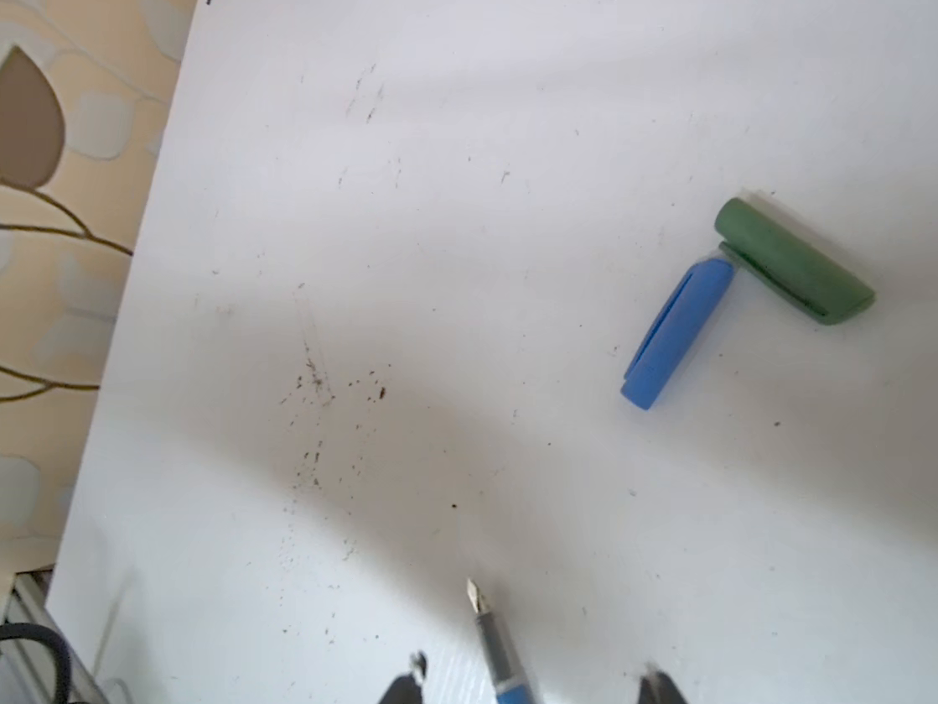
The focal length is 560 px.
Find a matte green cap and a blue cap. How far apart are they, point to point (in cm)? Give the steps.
Matte green cap: pixel (780, 258), depth: about 18.9 cm
Blue cap: pixel (702, 286), depth: about 20.4 cm
Difference across the image: about 2.2 cm
Depth difference = 20.4 - 18.9 = 1.5 cm
Total distance = sqrt(difference across the image^2 + depth difference^2) = sqrt(2.2^2 + 1.5^2) = 2.7 cm
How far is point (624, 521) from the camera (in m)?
0.218
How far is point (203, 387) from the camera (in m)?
0.419
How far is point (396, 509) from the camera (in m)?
0.288
